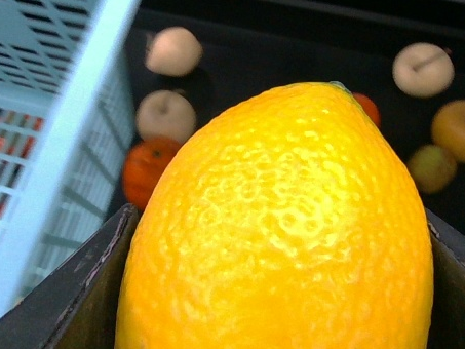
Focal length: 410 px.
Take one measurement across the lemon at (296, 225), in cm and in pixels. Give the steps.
Physical size ~ 5.7 cm
Edges: (138, 225), (427, 225)
Apparent size = 427 - 138 = 289 px
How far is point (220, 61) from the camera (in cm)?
71.7
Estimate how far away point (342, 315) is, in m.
0.061
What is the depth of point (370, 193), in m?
0.071
